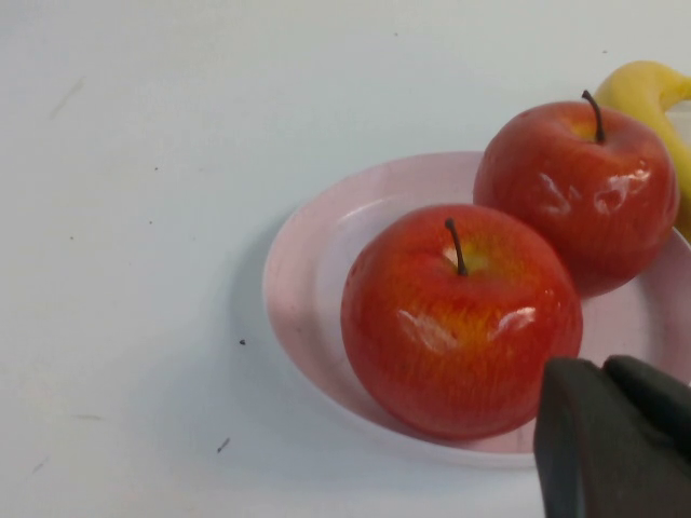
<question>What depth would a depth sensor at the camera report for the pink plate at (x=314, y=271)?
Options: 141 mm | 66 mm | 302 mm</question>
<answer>302 mm</answer>
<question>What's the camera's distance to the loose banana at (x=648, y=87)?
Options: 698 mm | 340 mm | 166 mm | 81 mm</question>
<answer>340 mm</answer>
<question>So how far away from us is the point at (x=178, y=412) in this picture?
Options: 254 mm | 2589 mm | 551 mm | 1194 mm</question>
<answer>254 mm</answer>
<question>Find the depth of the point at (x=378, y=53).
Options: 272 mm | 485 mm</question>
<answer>485 mm</answer>
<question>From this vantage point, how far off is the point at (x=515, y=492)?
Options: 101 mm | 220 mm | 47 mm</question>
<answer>220 mm</answer>
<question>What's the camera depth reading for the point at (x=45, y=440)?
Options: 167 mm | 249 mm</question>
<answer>249 mm</answer>
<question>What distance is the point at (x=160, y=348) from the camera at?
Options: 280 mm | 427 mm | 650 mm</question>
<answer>280 mm</answer>
